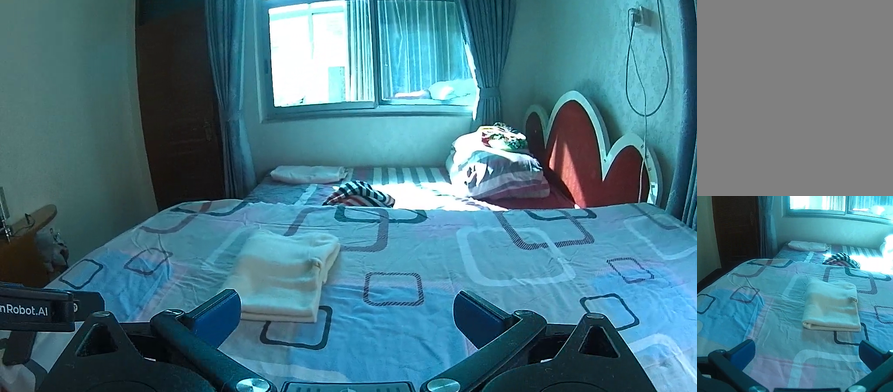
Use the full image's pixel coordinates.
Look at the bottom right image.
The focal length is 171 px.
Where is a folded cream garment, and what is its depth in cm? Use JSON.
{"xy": [831, 306], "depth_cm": 57.5}
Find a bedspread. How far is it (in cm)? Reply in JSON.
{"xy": [720, 311], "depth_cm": 56.0}
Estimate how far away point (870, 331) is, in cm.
51.3
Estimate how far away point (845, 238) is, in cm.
225.8
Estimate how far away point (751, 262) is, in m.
0.951
